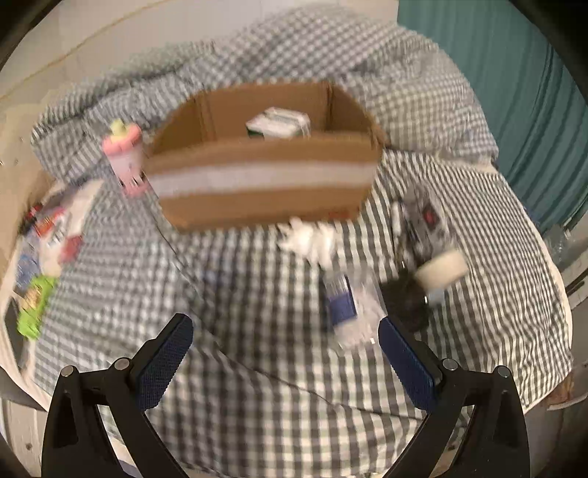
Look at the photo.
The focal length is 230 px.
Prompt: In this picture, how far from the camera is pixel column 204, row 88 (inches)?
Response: 12.9 inches

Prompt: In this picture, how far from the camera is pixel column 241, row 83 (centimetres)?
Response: 33.4 centimetres

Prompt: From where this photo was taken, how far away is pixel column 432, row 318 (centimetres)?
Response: 23.8 centimetres

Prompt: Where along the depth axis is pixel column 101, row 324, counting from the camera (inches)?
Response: 9.1 inches

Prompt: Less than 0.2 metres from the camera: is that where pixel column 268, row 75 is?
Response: no

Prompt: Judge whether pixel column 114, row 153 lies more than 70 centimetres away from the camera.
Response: no

